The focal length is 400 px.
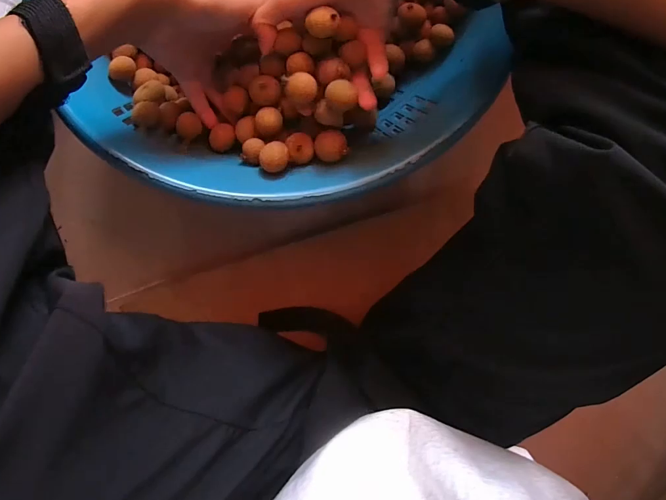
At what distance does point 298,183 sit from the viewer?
0.280m

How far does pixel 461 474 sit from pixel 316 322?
0.895 feet

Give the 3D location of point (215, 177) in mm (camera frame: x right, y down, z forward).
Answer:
(-82, -52, 271)

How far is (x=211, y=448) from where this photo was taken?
0.171m

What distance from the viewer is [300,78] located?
0.821 ft

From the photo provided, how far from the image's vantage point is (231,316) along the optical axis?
1.393ft

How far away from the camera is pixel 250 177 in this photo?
280mm

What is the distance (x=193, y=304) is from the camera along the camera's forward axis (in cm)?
41.6

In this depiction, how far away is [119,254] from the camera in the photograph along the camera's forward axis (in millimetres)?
387

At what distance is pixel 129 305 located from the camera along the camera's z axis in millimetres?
401

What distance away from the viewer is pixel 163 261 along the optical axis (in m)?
0.398

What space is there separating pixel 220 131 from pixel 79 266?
0.786 feet

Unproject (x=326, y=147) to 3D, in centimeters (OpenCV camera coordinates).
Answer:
(-0.5, -7.3, 28.2)

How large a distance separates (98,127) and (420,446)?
0.957ft

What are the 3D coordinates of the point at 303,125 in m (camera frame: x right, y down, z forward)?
(-0.022, -0.094, 0.294)
